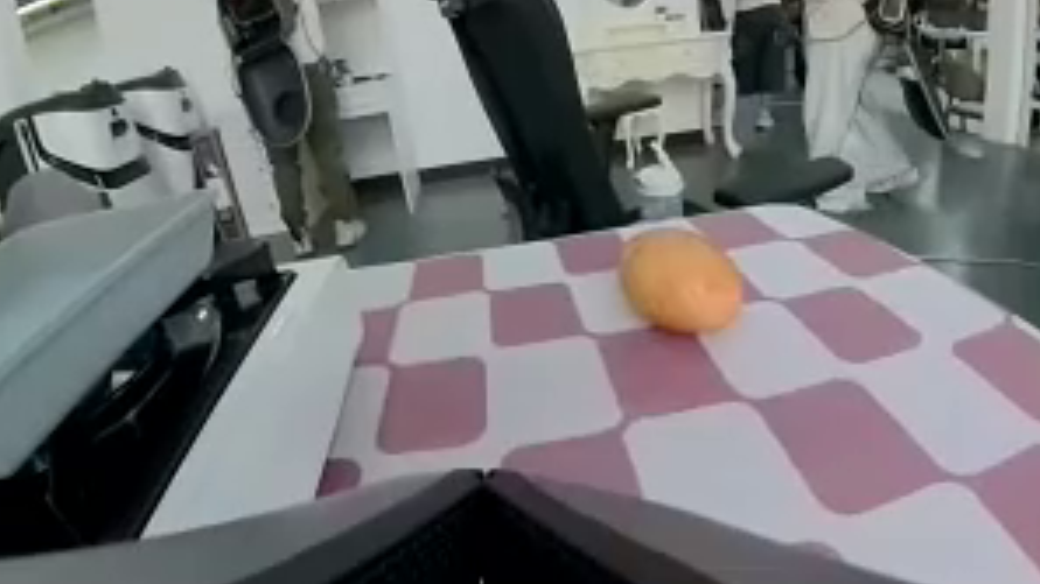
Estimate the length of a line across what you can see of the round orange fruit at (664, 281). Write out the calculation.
True size ≈ 7.6 cm
Edge pixels: (621, 281), (744, 281)
Apparent size = 744 − 621 = 123 px
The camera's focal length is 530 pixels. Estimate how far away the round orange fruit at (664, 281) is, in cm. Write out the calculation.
Depth = focal length × true size ÷ apparent size = 530 × 7.6 ÷ 123 = 32.7 cm
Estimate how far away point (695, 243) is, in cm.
32.9
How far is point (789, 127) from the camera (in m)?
3.648
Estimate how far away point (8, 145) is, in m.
1.949
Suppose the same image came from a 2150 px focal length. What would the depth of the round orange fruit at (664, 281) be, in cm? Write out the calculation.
Depth = focal length × true size ÷ apparent size = 2150 × 7.6 ÷ 123 = 132.8 cm
